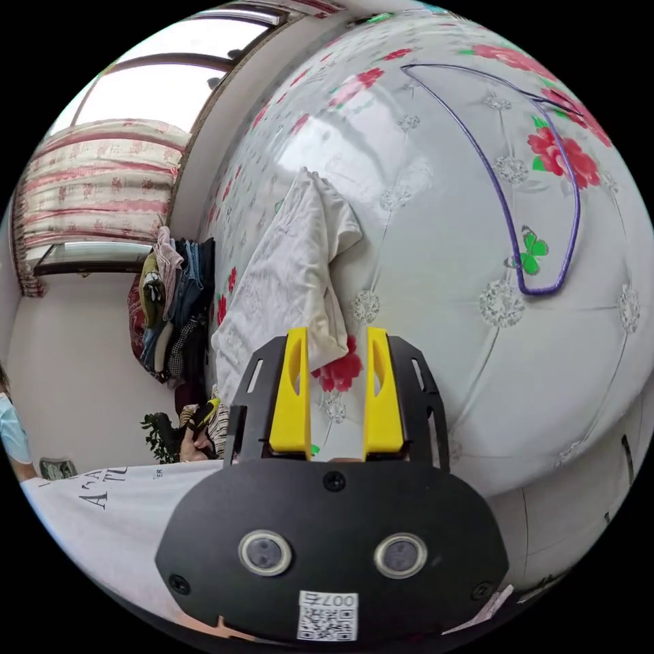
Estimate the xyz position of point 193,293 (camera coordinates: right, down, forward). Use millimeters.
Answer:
(-735, -229, 879)

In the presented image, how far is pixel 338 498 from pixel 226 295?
0.829 metres

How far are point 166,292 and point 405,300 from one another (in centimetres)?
113.9

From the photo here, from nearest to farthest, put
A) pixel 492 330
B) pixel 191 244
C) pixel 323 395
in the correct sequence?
pixel 492 330
pixel 323 395
pixel 191 244

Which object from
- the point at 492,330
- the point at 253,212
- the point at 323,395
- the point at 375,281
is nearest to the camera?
the point at 492,330

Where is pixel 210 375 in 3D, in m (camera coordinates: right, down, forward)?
(-0.696, 0.235, 1.000)

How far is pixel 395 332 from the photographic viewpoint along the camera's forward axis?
0.200 metres

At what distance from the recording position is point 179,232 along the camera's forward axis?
1.655 m

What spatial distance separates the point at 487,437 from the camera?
12.2 cm

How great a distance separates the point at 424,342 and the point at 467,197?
6.34 inches

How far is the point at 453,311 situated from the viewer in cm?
15.6

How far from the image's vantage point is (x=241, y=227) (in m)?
0.625

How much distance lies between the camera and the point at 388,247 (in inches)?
8.04

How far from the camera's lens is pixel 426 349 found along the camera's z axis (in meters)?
0.174

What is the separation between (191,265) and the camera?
2.751ft

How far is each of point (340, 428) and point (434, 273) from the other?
0.753 feet

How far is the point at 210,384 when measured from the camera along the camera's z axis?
1.031 meters

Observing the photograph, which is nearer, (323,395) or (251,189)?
(323,395)

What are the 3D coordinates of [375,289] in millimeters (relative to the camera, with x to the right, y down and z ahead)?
(56, -54, 218)

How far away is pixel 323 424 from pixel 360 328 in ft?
0.522

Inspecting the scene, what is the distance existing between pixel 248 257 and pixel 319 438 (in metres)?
0.539

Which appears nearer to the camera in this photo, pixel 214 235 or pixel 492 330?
pixel 492 330

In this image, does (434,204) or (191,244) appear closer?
(434,204)
